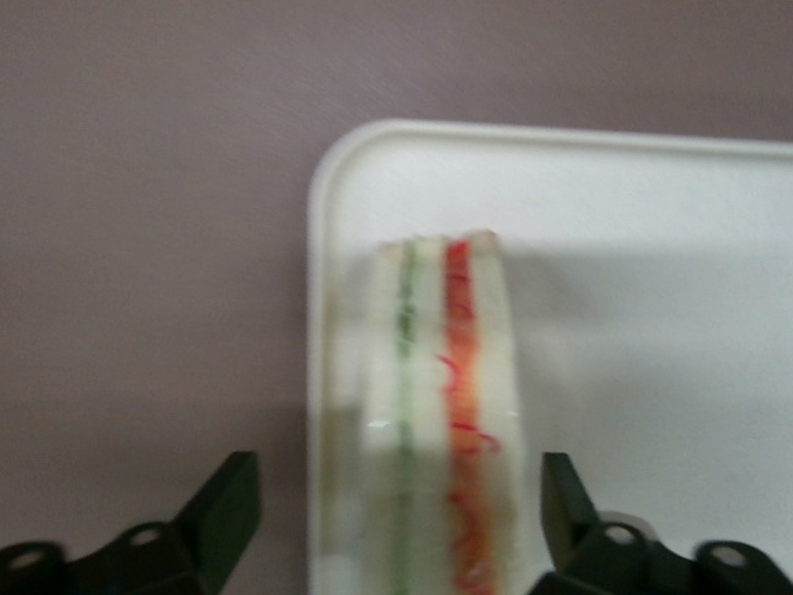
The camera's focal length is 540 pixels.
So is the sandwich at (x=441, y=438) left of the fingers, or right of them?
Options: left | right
right
